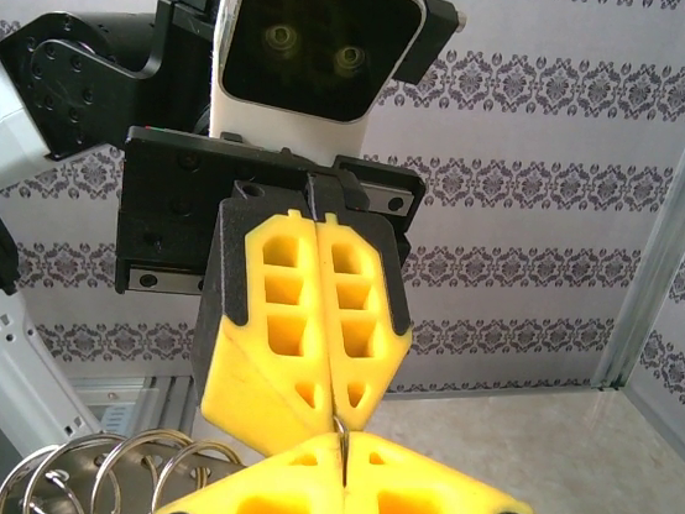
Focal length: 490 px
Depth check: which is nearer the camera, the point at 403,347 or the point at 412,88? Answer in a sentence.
Looking at the point at 403,347 and the point at 412,88, what sits nearer the lens is the point at 403,347.

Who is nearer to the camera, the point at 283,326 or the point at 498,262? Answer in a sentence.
Comparing how far the point at 283,326 and the point at 498,262 are from the camera, the nearer is the point at 283,326.

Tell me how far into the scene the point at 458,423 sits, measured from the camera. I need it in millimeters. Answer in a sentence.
The distance from the camera to the point at 458,423 comes out to 728mm.

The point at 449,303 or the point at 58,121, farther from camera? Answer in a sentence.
Between the point at 449,303 and the point at 58,121, the one lying at greater depth is the point at 449,303.

